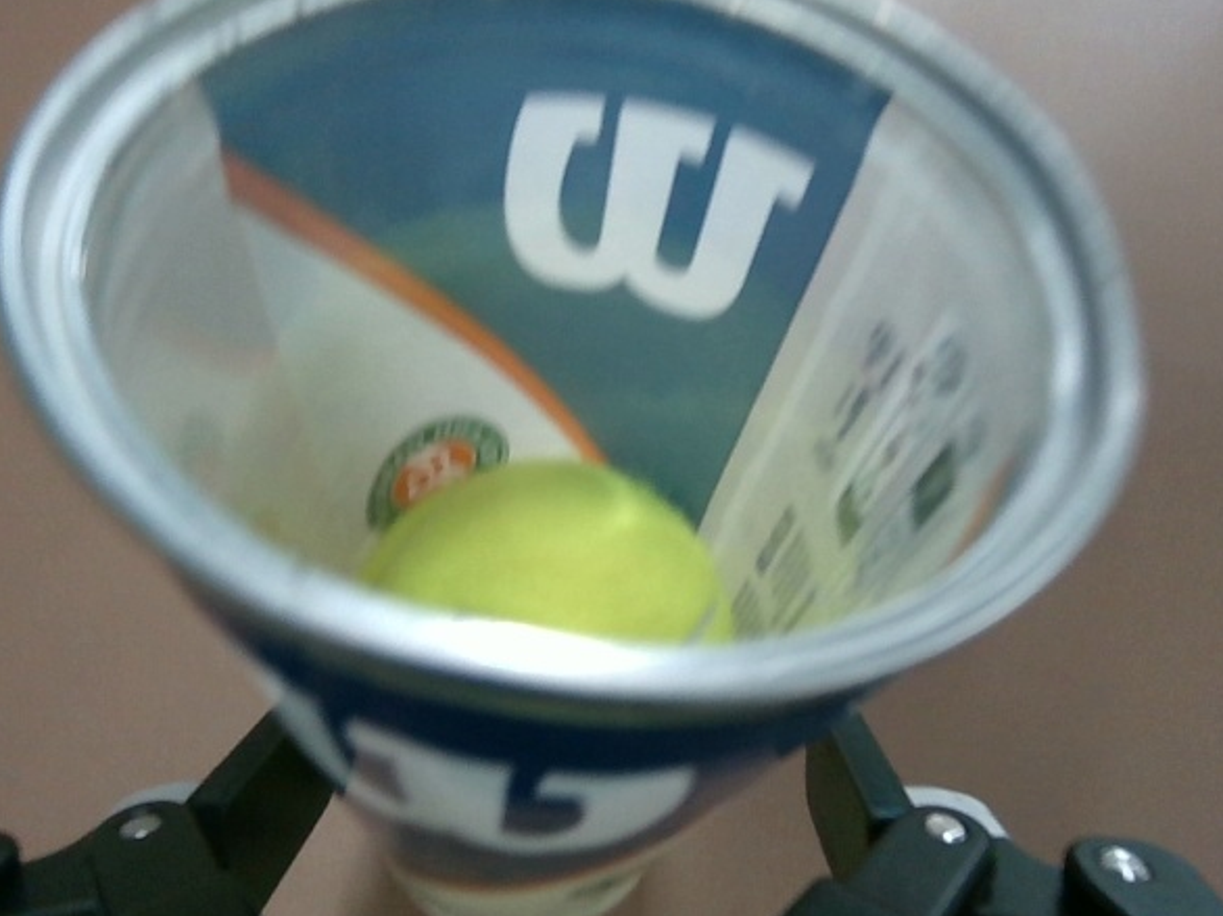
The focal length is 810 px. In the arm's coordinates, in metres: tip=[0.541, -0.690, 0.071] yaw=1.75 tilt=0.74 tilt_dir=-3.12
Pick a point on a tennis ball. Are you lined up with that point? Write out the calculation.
Tennis ball: pixel (568, 547)
Going straight down, the gripper lands at: (569, 738)
Offset right in the picture ≈ -0.003 m
Offset up in the picture ≈ 0.022 m
Picture right, in the arm's axes = (cos(yaw), sin(yaw)) = (cos(1.75), sin(1.75)) = (-0.178, 0.984)
Picture up, in the arm's axes = (-sin(yaw), cos(yaw)) = (-0.984, -0.178)
Move = offset right * picture right + offset up * picture up = -0.003 * (-0.178, 0.984) + 0.022 * (-0.984, -0.178) = (-0.021, -0.007) m
Goal = tip + move = (0.541, -0.690) + (-0.021, -0.007) = (0.520, -0.697) m
Distance to move = sqrt((-0.021)^2 + (-0.007)^2) = 0.022 m
Lined up (within 0.02 m)? 0.022 >= 0.02, so no
